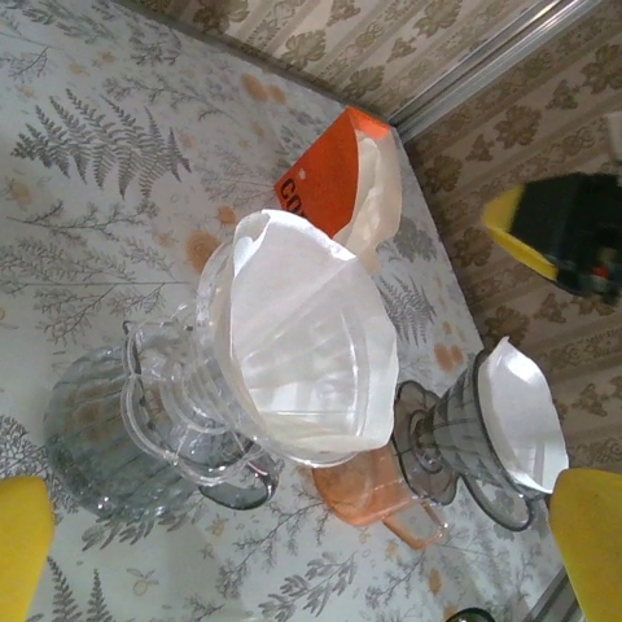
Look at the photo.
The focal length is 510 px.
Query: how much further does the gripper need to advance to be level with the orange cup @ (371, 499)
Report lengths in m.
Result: 0.223 m
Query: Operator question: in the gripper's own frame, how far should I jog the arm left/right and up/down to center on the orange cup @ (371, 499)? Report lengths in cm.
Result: Right by 6.1 cm; down by 23.4 cm
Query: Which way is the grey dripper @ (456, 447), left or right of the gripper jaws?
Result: Right
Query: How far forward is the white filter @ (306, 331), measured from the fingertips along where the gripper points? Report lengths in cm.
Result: 15.8 cm
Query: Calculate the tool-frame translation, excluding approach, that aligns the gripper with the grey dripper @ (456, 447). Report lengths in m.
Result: Right by 0.110 m; down by 0.161 m
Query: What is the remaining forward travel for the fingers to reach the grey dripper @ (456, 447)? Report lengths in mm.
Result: 199 mm
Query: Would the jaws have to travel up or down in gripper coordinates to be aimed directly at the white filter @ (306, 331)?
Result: Down
